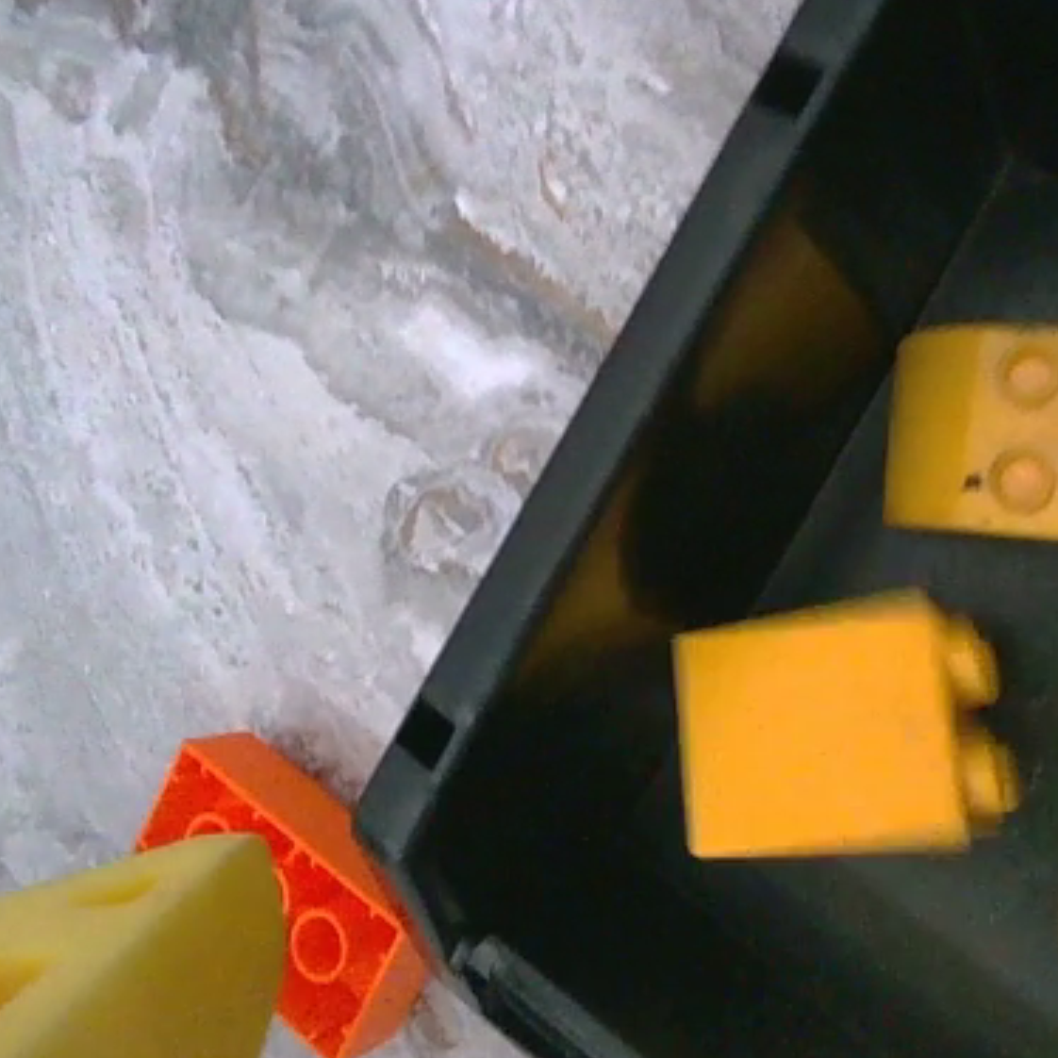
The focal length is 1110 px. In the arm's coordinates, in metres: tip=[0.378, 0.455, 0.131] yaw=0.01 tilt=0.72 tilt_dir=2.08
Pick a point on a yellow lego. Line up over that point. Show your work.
Yellow lego: pixel (844, 725)
Where the gripper would land: (853, 793)
Gap right in the picture ≈ -0.001 m
Gap up in the picture ≈ 0.009 m
Picture right, in the arm's axes = (cos(yaw), sin(yaw)) = (cos(0.01), sin(0.01)) = (1.000, 0.010)
Picture up, in the arm's axes = (-sin(yaw), cos(yaw)) = (-0.010, 1.000)
Move = gap right × picture right + gap up × picture up = -0.001 × (1.000, 0.010) + 0.009 × (-0.010, 1.000) = (-0.001, 0.009) m
Target = tip + move = (0.378, 0.455) + (-0.001, 0.009) = (0.377, 0.464) m
Length of the move = √((-0.001)² + 0.009²) = 0.009 m
Lined up to begin with (within 0.02 m)? 0.009 < 0.02, so yes
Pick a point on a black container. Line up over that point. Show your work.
Black container: pixel (601, 490)
Where the gripper would land: (853, 793)
Gap right in the picture ≈ -0.020 m
Gap up in the picture ≈ 0.038 m
Picture right, in the arm's axes = (cos(yaw), sin(yaw)) = (cos(0.01), sin(0.01)) = (1.000, 0.010)
Picture up, in the arm's axes = (-sin(yaw), cos(yaw)) = (-0.010, 1.000)
Move = gap right × picture right + gap up × picture up = -0.020 × (1.000, 0.010) + 0.038 × (-0.010, 1.000) = (-0.020, 0.038) m
Target = tip + move = (0.378, 0.455) + (-0.020, 0.038) = (0.358, 0.493) m
Length of the move = √((-0.020)² + 0.038²) = 0.043 m
Lined up to begin with (within 0.02 m)? 0.043 ≥ 0.02, so no
